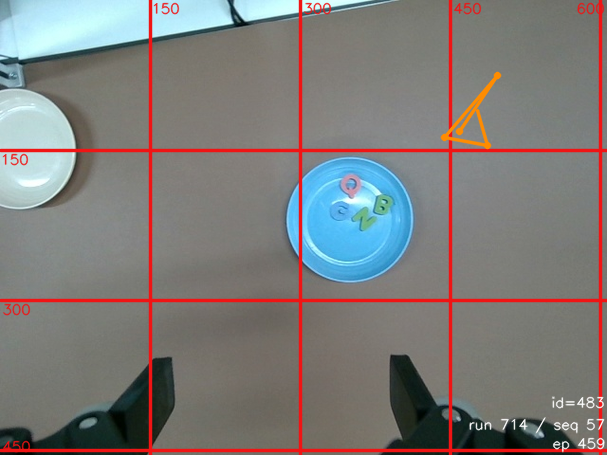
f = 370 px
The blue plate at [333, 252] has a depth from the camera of six hundred millimetres.
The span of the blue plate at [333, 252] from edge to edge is one hundred ninety-nine millimetres.
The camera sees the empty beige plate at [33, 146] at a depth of six hundred twenty-five millimetres.
